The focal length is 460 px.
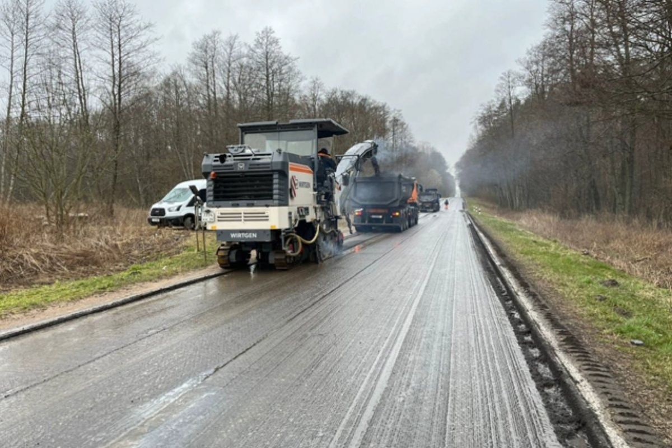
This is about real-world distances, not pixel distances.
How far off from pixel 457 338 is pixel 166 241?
11291 millimetres

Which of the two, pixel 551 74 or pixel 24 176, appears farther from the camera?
pixel 551 74

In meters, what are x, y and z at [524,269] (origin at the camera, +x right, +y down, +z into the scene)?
(4.24, 1.01, 10.43)

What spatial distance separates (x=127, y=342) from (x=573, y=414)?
4.54 m

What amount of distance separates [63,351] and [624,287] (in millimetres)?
8945

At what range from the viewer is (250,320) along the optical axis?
623cm

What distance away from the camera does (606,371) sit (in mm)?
4258

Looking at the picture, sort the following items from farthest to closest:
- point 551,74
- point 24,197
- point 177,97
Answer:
1. point 177,97
2. point 551,74
3. point 24,197

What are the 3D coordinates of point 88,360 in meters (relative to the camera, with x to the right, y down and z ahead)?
(-2.52, 1.39, 4.71)

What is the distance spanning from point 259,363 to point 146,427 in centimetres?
141

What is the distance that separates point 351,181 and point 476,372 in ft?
47.3

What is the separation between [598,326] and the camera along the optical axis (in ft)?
18.8

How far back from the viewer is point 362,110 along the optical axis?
3944 centimetres

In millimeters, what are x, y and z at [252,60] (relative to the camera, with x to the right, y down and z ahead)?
(-5735, -11297, 31953)

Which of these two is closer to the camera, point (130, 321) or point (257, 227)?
point (130, 321)

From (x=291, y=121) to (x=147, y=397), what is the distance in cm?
917

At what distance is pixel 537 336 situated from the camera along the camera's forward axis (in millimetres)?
5383

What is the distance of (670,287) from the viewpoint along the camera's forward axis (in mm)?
9492

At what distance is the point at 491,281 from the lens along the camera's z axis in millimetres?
9086

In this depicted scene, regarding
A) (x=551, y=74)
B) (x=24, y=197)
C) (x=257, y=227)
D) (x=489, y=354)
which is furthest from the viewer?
(x=551, y=74)

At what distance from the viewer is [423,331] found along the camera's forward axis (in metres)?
5.63

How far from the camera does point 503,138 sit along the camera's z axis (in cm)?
4441

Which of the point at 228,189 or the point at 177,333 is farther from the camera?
the point at 228,189
